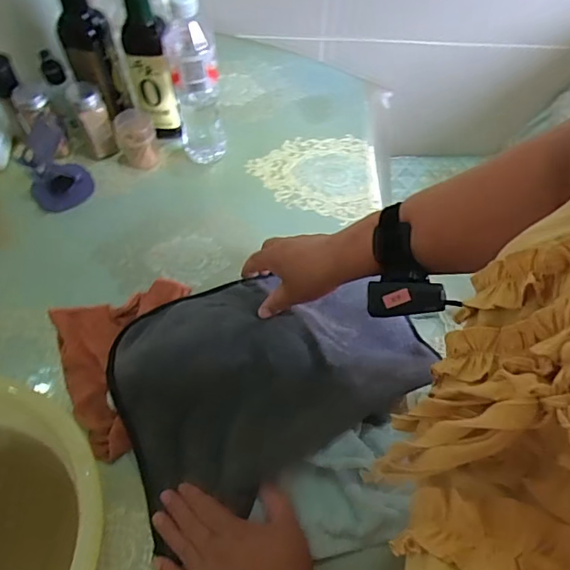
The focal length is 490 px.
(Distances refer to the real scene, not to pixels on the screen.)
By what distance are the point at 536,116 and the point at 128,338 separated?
101.2 centimetres

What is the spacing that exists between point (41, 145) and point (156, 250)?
21.5 centimetres

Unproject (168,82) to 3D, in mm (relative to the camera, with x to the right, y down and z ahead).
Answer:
(-165, -289, 695)

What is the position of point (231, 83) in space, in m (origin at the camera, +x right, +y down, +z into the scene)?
(-0.094, -0.351, 0.853)

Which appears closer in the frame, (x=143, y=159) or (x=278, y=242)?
(x=278, y=242)

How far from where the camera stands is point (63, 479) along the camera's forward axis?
0.48m

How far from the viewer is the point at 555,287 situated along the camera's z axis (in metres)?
0.20

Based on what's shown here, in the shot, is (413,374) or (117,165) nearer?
(413,374)

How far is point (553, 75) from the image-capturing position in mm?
1042

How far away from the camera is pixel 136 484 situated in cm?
51.1

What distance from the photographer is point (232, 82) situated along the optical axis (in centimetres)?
85.7

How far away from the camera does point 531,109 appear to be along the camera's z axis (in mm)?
1127

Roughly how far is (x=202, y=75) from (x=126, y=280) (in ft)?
0.93

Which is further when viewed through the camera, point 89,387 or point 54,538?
point 89,387

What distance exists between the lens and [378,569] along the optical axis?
47.4cm

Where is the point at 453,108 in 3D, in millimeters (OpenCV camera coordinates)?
(392, -409, 1133)

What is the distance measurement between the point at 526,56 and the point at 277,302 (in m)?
0.82

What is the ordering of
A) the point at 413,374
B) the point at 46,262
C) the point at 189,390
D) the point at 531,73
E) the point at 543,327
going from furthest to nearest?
the point at 531,73, the point at 46,262, the point at 413,374, the point at 189,390, the point at 543,327

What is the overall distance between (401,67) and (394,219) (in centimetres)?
71.1

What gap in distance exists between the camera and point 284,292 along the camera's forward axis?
545mm

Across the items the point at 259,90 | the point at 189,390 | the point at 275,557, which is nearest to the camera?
the point at 275,557

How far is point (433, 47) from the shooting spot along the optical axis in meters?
0.98

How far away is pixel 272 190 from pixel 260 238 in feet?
0.29
